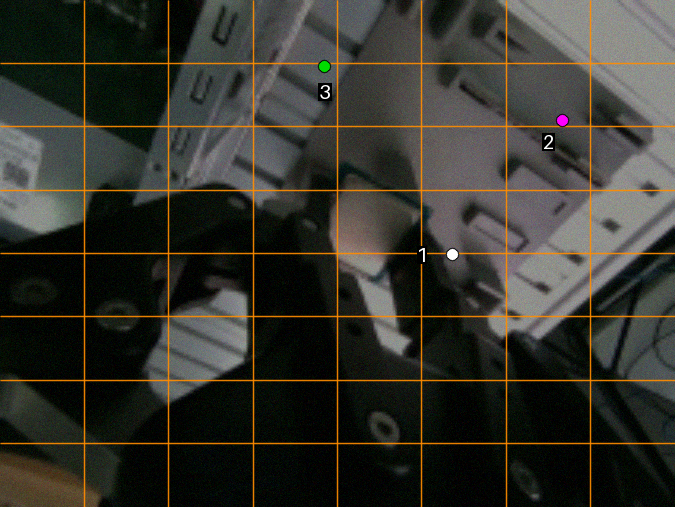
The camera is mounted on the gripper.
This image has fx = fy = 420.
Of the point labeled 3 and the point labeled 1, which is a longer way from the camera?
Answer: The point labeled 1.
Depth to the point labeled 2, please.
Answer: Approx. 307 millimetres.
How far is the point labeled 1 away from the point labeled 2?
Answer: Approx. 135 millimetres.
